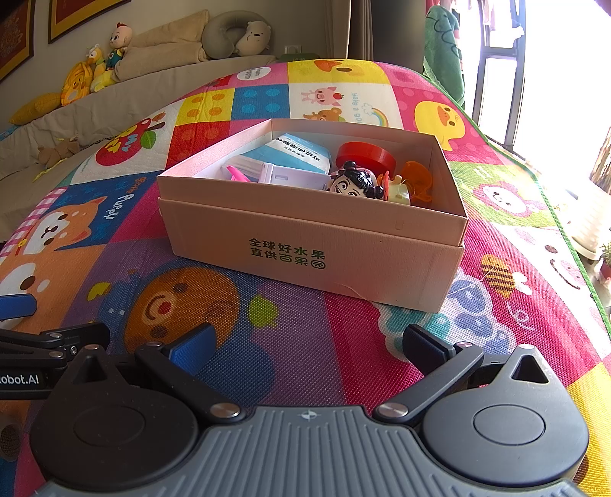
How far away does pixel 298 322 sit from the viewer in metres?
0.165

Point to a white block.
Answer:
(294, 178)

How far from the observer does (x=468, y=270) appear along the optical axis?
0.652 ft

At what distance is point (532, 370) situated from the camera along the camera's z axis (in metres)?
0.067

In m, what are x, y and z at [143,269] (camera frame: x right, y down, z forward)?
(-0.133, 0.009, 0.200)

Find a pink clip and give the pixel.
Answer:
(239, 174)

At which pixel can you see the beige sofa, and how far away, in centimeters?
(160,84), 95.1 centimeters

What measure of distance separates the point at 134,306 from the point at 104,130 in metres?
1.379

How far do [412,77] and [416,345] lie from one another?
23.50 inches

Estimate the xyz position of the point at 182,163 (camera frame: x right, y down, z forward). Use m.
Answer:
(-0.095, -0.072, 0.191)

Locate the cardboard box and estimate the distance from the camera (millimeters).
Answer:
(306, 252), 168 millimeters

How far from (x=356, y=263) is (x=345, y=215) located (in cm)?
3.0

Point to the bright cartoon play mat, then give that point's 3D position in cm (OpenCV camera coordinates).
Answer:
[290,344], at (-1.0, 4.7, 15.3)

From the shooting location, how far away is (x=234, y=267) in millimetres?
195

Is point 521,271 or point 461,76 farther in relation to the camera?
point 461,76

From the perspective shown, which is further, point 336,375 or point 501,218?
point 501,218

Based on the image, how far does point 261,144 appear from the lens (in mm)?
294

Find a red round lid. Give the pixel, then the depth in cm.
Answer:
[367, 153], 26.2 cm

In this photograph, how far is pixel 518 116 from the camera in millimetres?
1832

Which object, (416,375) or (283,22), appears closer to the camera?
(416,375)

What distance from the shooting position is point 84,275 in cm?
19.4

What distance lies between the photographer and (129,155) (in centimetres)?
38.5

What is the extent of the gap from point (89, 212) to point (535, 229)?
57.1 cm
